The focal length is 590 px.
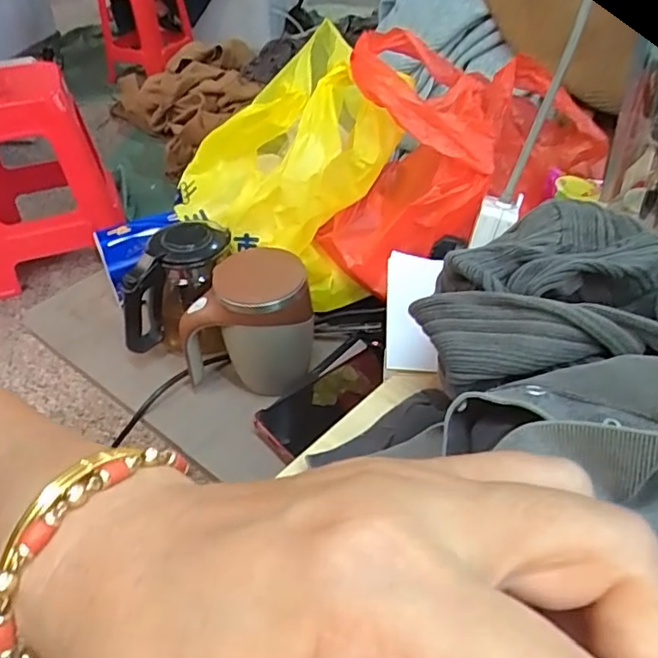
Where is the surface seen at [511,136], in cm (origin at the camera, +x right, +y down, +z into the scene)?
(21.8, -23.1, 70.3)

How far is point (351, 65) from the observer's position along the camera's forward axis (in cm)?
58.5

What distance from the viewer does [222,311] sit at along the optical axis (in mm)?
541

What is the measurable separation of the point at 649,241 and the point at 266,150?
1.857 ft

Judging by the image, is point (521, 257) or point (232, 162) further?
point (232, 162)

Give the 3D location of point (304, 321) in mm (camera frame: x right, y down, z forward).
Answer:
(-23, -7, 560)

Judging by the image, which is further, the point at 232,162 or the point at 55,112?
the point at 55,112

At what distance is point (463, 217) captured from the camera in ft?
1.871

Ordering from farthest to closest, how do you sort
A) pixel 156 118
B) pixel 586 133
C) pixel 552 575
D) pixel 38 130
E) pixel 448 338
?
1. pixel 156 118
2. pixel 38 130
3. pixel 586 133
4. pixel 448 338
5. pixel 552 575

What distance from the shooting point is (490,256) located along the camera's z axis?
0.363 m

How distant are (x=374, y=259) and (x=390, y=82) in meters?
0.169

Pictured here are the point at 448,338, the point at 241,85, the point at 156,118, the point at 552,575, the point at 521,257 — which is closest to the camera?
the point at 552,575

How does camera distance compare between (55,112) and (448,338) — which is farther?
(55,112)

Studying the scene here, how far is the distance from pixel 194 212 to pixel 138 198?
1456 mm

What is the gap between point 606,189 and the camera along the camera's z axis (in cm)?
52.8

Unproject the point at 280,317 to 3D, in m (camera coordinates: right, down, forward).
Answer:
(-0.044, -0.011, 0.537)

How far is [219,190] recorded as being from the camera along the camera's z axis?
2.432 ft

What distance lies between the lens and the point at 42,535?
0.142 m

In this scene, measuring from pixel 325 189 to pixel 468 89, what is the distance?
0.163 metres

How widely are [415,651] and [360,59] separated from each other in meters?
0.567

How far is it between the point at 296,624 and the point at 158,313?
1.920 ft

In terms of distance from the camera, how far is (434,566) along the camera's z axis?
3.93 inches

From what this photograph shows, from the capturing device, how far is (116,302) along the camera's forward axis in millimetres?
731
